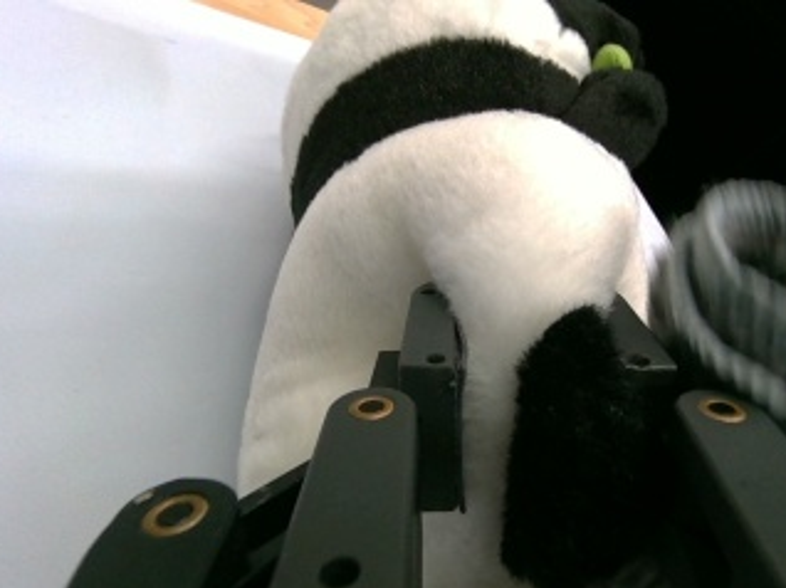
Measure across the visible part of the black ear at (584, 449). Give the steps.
Actual size ≈ 2.1 cm
Opposite edges: (512, 444), (647, 454)
Size in the image = √((647 − 512)² + (454 − 444)²) = 135 px
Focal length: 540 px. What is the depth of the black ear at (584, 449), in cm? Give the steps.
Depth = focal length × actual size ÷ size in the image = 540 × 2.1 ÷ 135 = 8.4 cm
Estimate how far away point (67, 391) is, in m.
0.160
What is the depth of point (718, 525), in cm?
6.0
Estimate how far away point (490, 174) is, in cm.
9.7
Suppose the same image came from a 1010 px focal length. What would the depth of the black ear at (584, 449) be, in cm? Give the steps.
Depth = focal length × actual size ÷ size in the image = 1010 × 2.1 ÷ 135 = 15.7 cm
